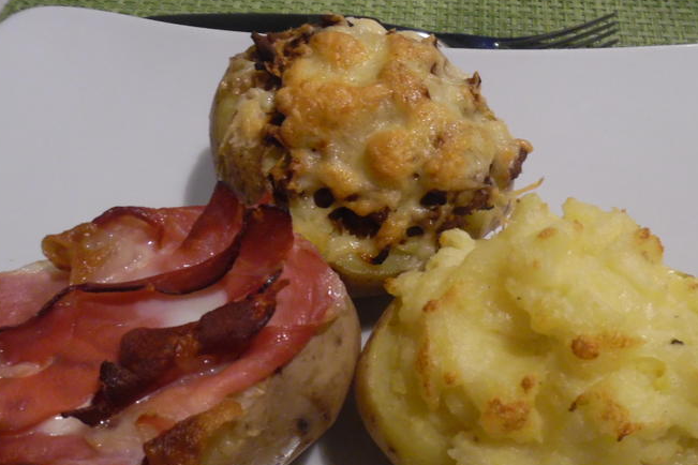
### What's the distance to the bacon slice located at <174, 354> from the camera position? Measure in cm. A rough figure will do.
27 centimetres

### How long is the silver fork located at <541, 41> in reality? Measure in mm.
173 millimetres

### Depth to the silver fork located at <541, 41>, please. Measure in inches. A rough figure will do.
18 inches

